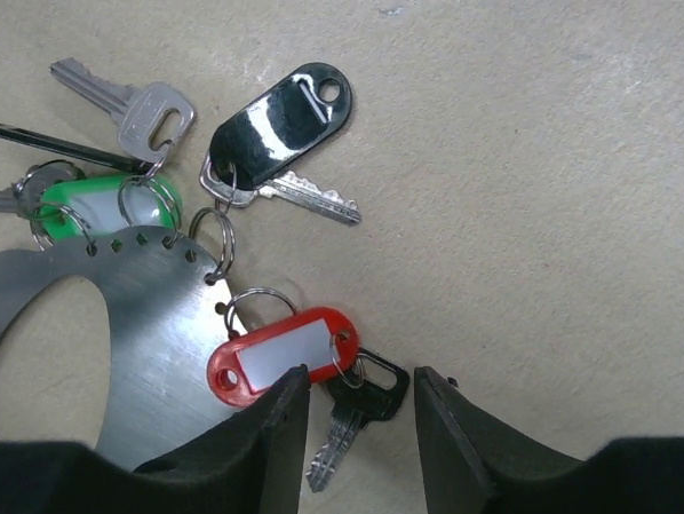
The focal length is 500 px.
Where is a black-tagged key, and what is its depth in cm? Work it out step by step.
Pixel: (289, 119)
Opposite edges: (215, 174), (346, 78)
Span in the image = sqrt((346 - 215)^2 + (174 - 78)^2) = 162 px
Actual span: about 5.0 cm
Depth = focal length * actual span / span in the image = 500 * 5.0 / 162 = 15.4 cm
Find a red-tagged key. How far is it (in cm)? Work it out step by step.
Pixel: (293, 342)
Opposite edges: (210, 386), (354, 330)
Span in the image = sqrt((354 - 210)^2 + (386 - 330)^2) = 155 px
Actual span: about 4.9 cm
Depth = focal length * actual span / span in the image = 500 * 4.9 / 155 = 15.8 cm
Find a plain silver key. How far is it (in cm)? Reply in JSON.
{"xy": [138, 108], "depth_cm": 15.9}
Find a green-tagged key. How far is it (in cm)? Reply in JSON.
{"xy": [87, 195], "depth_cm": 16.2}
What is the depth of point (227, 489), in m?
0.06
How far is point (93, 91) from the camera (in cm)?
16.2
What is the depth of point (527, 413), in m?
0.15
